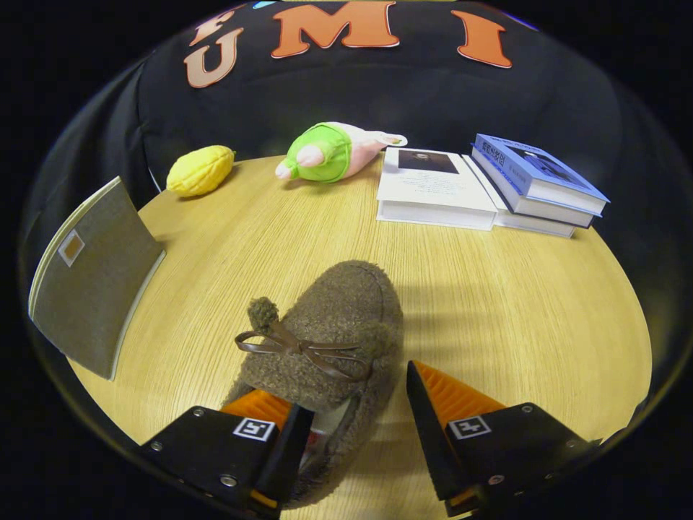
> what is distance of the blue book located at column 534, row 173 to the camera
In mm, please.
211 millimetres.
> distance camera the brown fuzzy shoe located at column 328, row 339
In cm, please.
13 centimetres.
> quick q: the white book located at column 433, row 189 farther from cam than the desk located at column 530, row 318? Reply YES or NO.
YES.
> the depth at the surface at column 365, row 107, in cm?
53 centimetres.
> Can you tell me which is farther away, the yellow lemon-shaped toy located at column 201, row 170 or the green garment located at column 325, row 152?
The yellow lemon-shaped toy.
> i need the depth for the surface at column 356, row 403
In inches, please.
4 inches.
